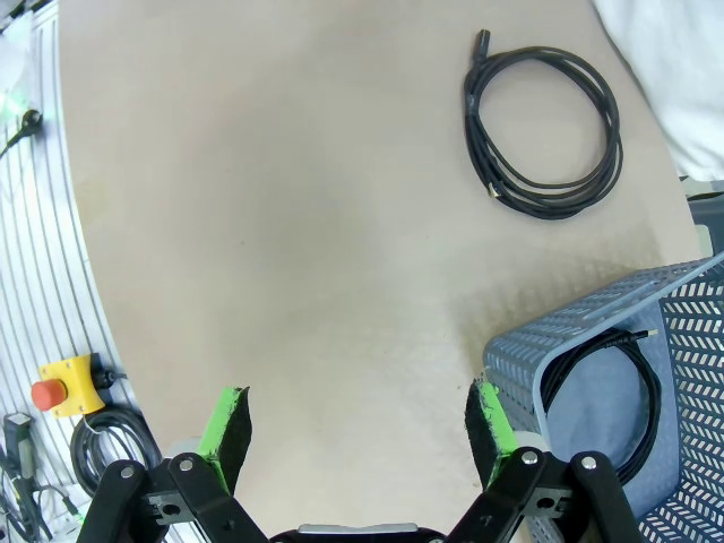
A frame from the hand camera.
Pixel (710, 315) vs pixel (284, 24): is the first one nearer the camera? yes
Pixel (169, 491) vs the counter at (284, 226): is the first one nearer the camera? yes
Pixel (308, 369) vs pixel (61, 386): is the first one nearer the camera? yes
